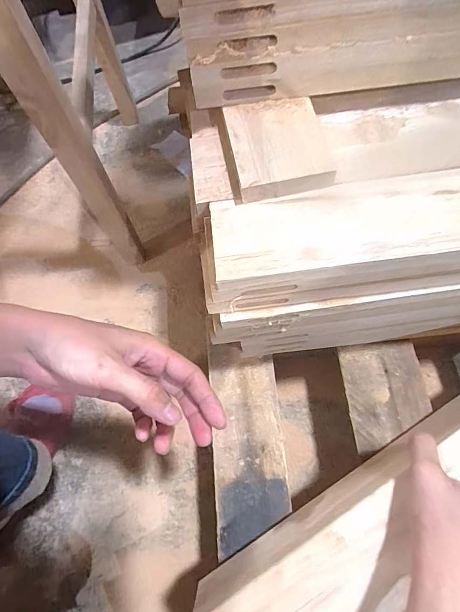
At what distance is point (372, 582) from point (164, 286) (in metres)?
0.48

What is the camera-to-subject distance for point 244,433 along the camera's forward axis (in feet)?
1.34

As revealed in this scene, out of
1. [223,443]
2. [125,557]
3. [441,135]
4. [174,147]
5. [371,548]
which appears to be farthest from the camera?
[174,147]

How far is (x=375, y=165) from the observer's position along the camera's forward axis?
312mm

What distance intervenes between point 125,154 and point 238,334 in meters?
0.59

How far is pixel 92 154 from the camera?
432mm

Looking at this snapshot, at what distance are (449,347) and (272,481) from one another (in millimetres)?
346

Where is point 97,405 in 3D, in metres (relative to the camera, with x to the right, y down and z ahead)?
(-0.202, 0.152, 0.548)

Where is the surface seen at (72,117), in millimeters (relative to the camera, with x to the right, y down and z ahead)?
(-170, -204, 388)

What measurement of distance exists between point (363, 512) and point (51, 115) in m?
0.48

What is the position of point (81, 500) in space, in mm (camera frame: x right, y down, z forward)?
(-204, 268, 493)

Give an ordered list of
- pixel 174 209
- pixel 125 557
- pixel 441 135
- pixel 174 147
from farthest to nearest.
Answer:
pixel 174 147 > pixel 174 209 > pixel 125 557 > pixel 441 135

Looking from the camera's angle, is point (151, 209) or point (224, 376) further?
point (151, 209)

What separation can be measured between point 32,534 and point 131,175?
2.095 feet

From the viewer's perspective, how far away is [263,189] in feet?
0.96

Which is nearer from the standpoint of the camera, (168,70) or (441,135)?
(441,135)

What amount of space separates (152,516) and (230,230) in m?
0.40

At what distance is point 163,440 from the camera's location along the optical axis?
277 millimetres

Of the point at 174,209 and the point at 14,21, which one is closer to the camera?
the point at 14,21

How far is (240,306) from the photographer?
31.7 cm

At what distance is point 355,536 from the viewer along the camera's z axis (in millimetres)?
287

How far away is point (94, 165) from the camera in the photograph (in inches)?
17.52

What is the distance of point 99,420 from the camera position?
21.08 inches
